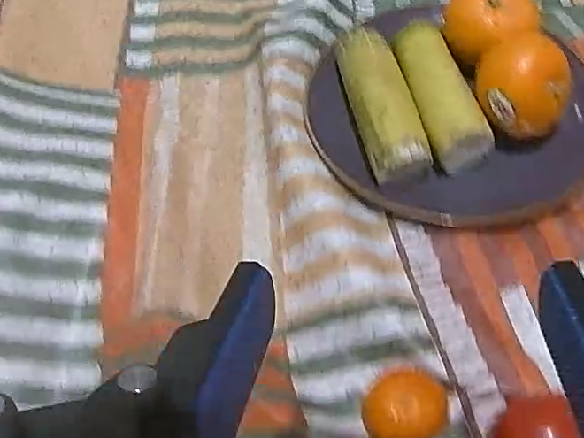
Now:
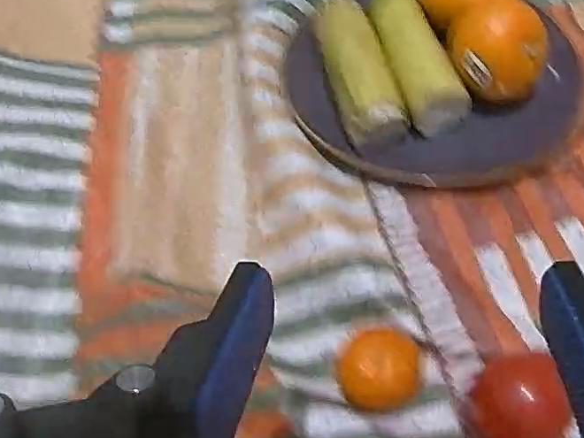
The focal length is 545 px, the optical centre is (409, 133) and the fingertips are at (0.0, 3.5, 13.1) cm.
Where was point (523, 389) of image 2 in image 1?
[546, 430]
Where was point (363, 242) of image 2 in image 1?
[389, 282]
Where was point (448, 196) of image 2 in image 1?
[472, 235]
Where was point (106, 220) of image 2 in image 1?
[128, 252]
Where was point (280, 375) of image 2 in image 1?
[306, 413]
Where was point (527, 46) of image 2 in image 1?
[552, 84]
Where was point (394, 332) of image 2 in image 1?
[420, 373]
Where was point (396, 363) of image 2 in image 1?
[422, 403]
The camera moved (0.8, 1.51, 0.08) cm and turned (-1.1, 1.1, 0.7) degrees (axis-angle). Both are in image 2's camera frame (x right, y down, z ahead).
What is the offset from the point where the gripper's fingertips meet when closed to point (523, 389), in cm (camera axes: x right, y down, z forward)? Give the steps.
Same point in image 1: (546, 430)
Lens distortion: too large to triangulate
Estimated depth ≈ 18.9 cm
Right of the camera ≈ 4.4 cm
Down from the camera ≈ 9.8 cm
From the fingertips = (right, down, depth) - fingertips = (4.4, 9.8, 18.9) - (0.0, 3.5, 13.1) = (4.4, 6.3, 5.8) cm
Between the fingers? no
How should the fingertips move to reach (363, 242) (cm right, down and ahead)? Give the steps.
Same point in image 1: (389, 282)
Lens distortion: too large to triangulate
Estimated depth ≈ 26.3 cm
Right of the camera = (x - centre x) × depth / focal length = (363 - 409) × 26.3 / 545 = -2.2 cm
Down from the camera = (y - centre y) × depth / focal length = (242 - 133) × 26.3 / 545 = 5.3 cm
From the fingertips = (right, down, depth) - fingertips = (-2.2, 5.3, 26.3) - (0.0, 3.5, 13.1) = (-2.2, 1.8, 13.2) cm
Between the fingers? no
